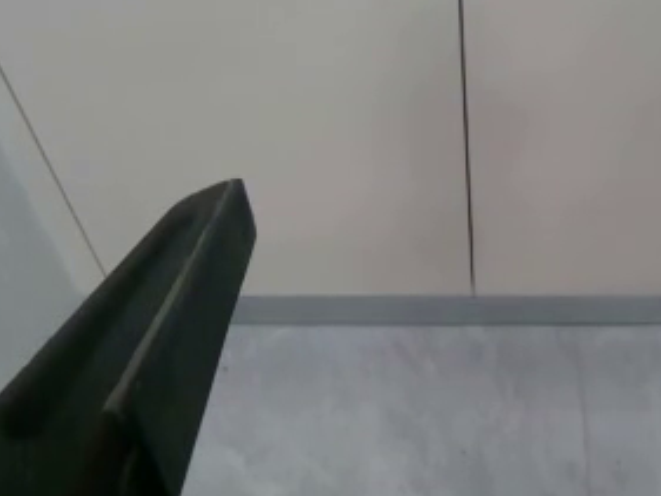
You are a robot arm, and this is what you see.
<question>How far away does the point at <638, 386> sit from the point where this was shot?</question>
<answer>Roughly 860 millimeters from the viewpoint.</answer>
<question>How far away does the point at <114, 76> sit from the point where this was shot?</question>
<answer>Roughly 717 millimeters from the viewpoint.</answer>
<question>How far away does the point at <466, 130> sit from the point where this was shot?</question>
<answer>Roughly 693 millimeters from the viewpoint.</answer>
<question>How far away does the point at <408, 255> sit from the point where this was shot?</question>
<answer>Roughly 826 millimeters from the viewpoint.</answer>
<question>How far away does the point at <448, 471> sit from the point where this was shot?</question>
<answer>Roughly 831 millimeters from the viewpoint.</answer>
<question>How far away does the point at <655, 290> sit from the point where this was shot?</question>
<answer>Roughly 804 millimeters from the viewpoint.</answer>
